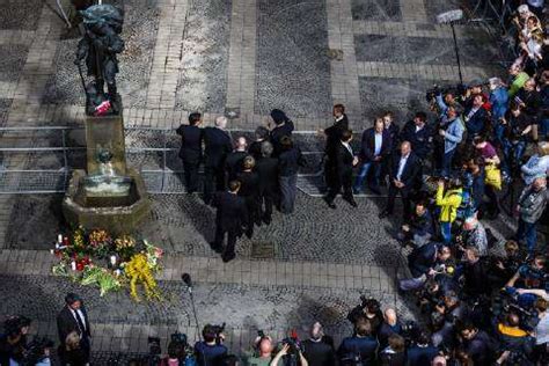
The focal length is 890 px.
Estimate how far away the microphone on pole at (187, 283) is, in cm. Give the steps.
Edges: (182, 273), (191, 292)
Real size ≈ 32.4 cm
Size in pixels = √((191 - 182)² + (292 - 273)²) = 21 px
Depth = focal length · real size / size in pixels = 890 · 32.4 / 21 = 1373.1 cm
